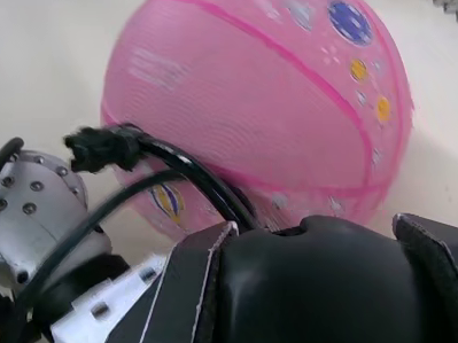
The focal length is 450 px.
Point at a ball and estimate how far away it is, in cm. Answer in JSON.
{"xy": [249, 83], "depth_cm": 20.0}
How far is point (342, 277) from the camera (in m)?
0.070
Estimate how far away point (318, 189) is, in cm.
22.0
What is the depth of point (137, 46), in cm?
21.7
